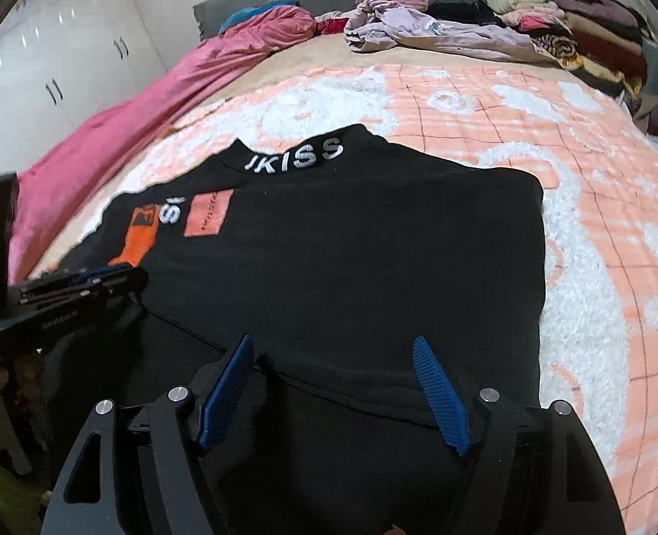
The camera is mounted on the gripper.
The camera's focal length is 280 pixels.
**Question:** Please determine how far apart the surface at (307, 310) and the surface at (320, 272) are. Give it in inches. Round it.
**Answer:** Somewhere around 1 inch.

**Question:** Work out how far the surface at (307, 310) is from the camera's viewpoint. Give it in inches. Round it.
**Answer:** Close to 5 inches.

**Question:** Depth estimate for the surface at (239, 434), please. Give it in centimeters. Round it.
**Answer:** About 11 centimeters.

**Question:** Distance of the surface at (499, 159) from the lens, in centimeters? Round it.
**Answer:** Somewhere near 19 centimeters.

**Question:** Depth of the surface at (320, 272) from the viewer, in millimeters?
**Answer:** About 151 millimeters.

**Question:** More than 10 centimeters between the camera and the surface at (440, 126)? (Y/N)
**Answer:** Y

